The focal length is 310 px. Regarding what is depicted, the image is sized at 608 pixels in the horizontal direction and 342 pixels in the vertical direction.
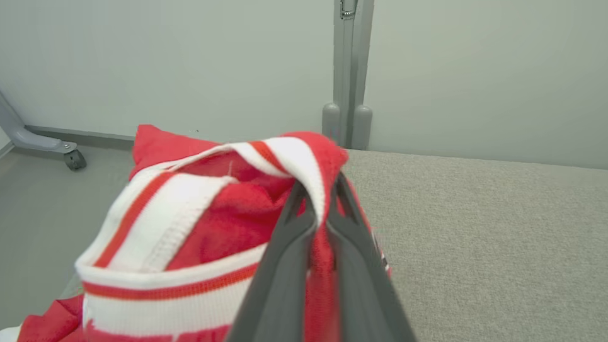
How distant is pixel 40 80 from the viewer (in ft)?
2.085

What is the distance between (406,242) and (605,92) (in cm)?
51.7

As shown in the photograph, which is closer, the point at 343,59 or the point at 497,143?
the point at 343,59

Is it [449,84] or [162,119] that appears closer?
[449,84]

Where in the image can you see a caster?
[74, 160]

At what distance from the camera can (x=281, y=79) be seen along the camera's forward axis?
568 millimetres

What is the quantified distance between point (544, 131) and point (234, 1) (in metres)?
0.601

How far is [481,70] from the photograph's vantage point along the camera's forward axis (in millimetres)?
502

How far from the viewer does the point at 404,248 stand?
0.255 meters

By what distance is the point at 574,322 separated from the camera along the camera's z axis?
8.04 inches

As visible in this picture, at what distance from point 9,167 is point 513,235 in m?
1.239

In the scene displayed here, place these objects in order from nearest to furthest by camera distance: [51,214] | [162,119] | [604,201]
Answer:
[604,201]
[162,119]
[51,214]

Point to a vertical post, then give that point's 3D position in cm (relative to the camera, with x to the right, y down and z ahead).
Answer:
[345, 39], at (6.9, -21.8, 49.9)

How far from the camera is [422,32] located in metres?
0.474

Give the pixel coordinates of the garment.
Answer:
(172, 228)

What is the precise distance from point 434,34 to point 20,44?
2.521ft

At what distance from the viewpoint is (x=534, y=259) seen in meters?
0.240

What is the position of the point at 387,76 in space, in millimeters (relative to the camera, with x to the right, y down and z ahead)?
(148, -169, 539)

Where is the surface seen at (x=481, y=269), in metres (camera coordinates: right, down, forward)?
(0.139, 0.077, 0.237)

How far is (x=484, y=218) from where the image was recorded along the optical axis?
0.888 feet
